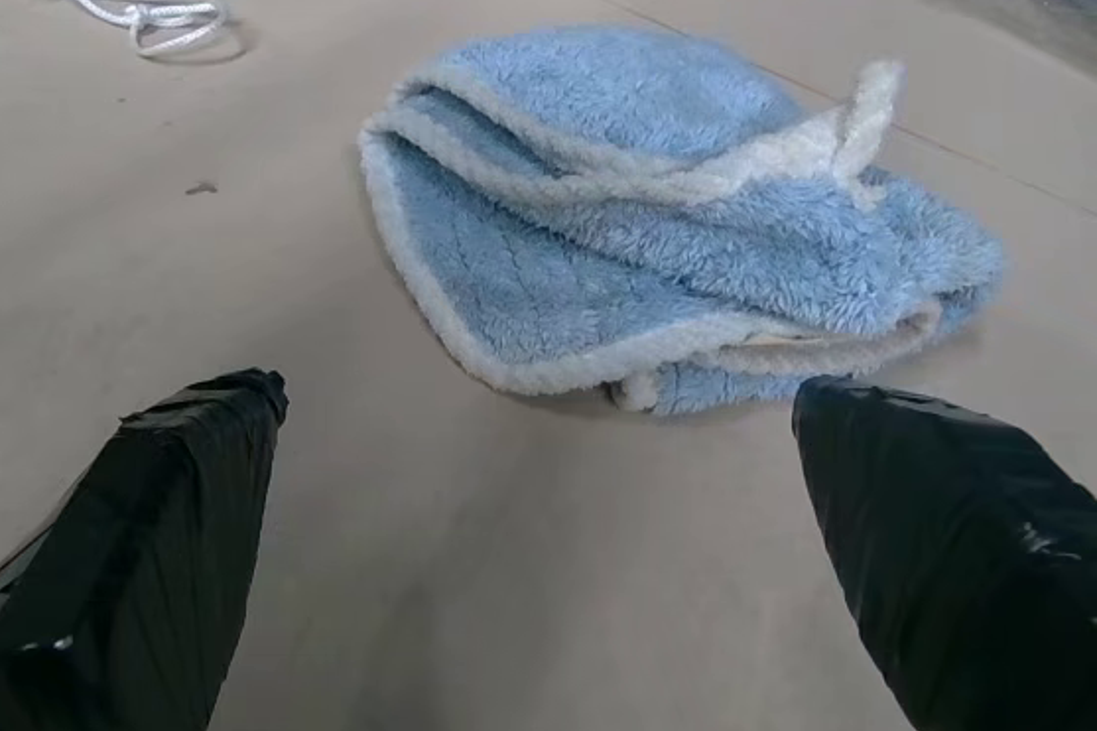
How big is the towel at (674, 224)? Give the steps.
Physical span ≈ 15.9 cm
Opposite edges: (366, 181), (998, 269)
Span in pixels = sqrt((998 - 366)^2 + (269 - 181)^2) = 638 px
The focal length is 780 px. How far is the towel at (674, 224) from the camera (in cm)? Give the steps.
Distance = focal length * physical span / span in pixels = 780 * 15.9 / 638 = 19.4 cm
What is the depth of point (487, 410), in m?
0.167
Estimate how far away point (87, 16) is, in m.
0.262
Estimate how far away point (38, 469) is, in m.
0.143
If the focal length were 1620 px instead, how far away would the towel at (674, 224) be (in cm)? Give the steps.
Distance = focal length * physical span / span in pixels = 1620 * 15.9 / 638 = 40.4 cm
